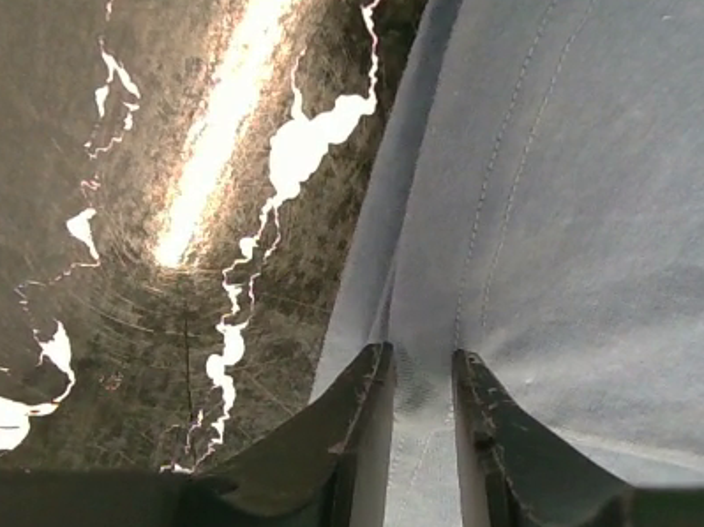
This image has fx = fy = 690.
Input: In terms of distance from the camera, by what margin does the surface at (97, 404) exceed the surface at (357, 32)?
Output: 1.8 in
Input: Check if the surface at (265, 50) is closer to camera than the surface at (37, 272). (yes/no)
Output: yes
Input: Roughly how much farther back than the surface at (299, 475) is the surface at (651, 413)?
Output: 3.3 in
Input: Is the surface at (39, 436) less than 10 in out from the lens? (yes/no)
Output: yes
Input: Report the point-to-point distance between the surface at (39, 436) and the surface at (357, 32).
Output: 5.1 in
